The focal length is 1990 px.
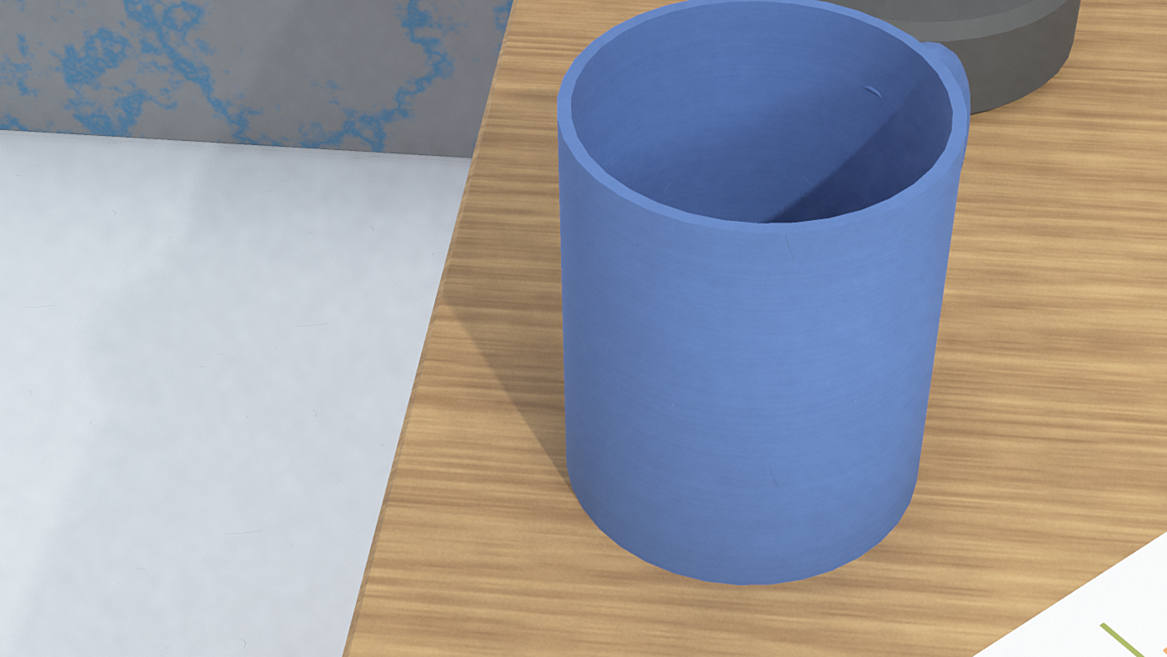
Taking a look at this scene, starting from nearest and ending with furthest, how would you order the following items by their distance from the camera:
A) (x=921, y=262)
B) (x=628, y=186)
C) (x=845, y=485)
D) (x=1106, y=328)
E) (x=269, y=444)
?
(x=921, y=262), (x=845, y=485), (x=628, y=186), (x=1106, y=328), (x=269, y=444)

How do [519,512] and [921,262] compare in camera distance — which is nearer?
[921,262]

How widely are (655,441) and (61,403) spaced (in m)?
1.19

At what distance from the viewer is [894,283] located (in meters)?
0.41

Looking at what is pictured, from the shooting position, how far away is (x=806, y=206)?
1.615 ft

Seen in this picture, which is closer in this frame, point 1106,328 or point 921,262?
point 921,262

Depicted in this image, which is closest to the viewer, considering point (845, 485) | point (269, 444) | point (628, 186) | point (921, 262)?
point (921, 262)

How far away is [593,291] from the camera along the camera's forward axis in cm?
42.9

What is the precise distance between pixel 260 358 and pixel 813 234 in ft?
4.03

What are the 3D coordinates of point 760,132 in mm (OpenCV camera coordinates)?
(43, -47, 481)

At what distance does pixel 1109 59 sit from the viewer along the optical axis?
0.62 meters

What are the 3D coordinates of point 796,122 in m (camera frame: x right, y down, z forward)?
(0.051, -0.049, 0.477)

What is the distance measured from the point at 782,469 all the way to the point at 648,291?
0.181ft

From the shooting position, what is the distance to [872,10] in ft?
1.91

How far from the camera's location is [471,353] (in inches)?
20.67

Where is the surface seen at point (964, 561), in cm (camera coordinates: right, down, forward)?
(9.0, 5.5, 46.9)

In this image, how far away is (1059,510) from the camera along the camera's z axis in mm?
481

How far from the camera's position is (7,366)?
1.58 m

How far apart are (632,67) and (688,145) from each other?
0.106 ft

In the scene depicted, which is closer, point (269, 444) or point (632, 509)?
point (632, 509)

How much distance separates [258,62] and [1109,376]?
4.298ft

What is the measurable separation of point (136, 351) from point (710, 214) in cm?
116.5

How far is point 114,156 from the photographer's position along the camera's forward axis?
178.9 cm
